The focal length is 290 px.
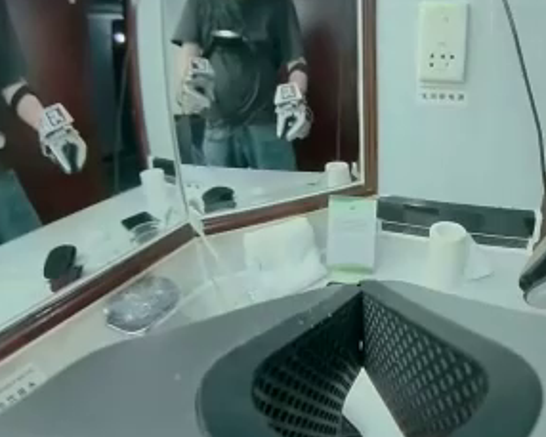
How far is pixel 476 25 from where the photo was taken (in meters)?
0.335

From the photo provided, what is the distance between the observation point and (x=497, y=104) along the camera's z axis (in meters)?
0.381

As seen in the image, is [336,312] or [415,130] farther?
[415,130]

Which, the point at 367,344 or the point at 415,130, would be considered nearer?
the point at 367,344

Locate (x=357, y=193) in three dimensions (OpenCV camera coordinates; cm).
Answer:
(17.7, -4.9, 59.5)

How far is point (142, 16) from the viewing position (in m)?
0.821

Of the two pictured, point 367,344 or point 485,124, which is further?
point 485,124

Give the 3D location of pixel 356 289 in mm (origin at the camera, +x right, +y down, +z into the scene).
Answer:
(31, 28, 111)

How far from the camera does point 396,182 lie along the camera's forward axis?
575mm

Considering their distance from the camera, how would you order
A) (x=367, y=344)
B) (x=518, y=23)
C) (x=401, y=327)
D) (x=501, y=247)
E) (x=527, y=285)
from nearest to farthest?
(x=401, y=327), (x=367, y=344), (x=527, y=285), (x=518, y=23), (x=501, y=247)

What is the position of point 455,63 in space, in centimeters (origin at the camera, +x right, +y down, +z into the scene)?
(31.3, -26.3, 38.2)

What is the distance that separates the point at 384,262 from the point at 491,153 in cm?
30.6

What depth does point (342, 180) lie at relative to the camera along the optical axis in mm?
599

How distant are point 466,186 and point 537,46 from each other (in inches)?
12.01

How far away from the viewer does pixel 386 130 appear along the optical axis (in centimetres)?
53.3

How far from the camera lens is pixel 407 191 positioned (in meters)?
0.571

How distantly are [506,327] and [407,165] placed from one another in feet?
1.774

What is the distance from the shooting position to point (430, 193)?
54.2 centimetres

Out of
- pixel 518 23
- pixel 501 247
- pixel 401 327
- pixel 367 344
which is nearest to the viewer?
pixel 401 327

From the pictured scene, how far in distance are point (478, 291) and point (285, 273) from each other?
0.345m

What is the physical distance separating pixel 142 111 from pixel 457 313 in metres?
1.139

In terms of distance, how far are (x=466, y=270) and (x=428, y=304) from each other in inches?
18.28

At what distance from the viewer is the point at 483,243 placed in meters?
0.516
